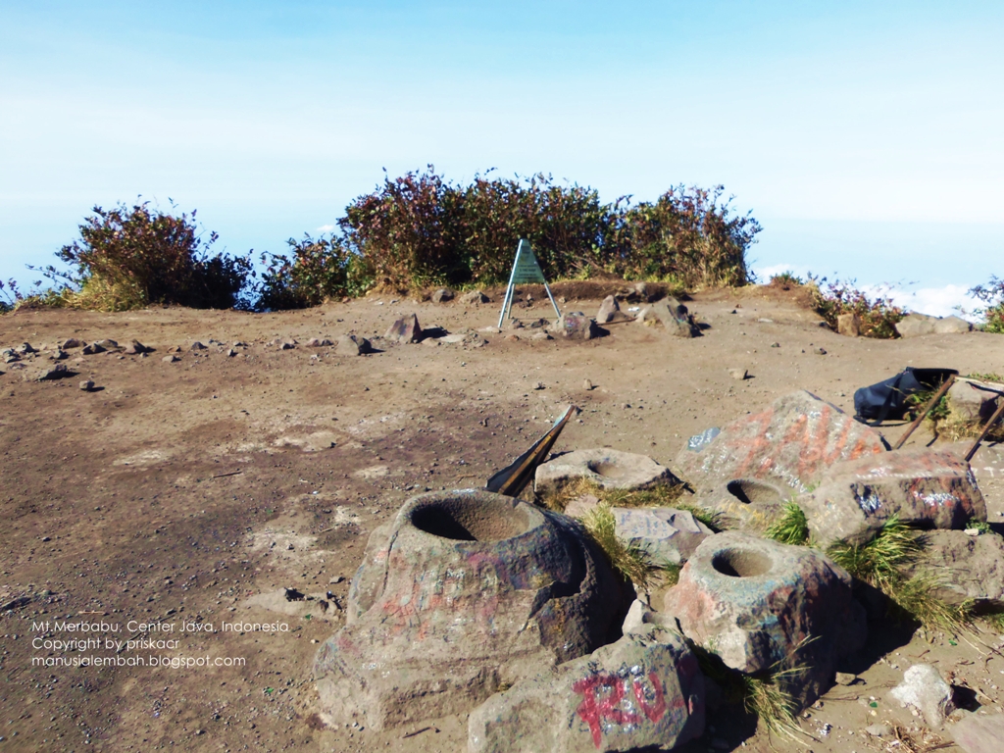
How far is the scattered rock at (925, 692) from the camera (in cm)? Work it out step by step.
Endpoints: (903, 675), (951, 710)
True size ≈ 25.7 cm
Size in the image = √((951 - 903)² + (710 - 675)²) = 59 px
Focal length ≈ 750 px
Distance from the camera = focal length × true size / size in the image = 750 × 25.7 / 59 = 326.7 cm
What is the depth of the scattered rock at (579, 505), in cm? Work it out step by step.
Endpoints: (568, 516), (594, 495)
True size ≈ 21.3 cm
Size in the image = √((594 - 568)² + (516 - 495)²) = 33 px
Distance from the camera = focal length × true size / size in the image = 750 × 21.3 / 33 = 484.1 cm
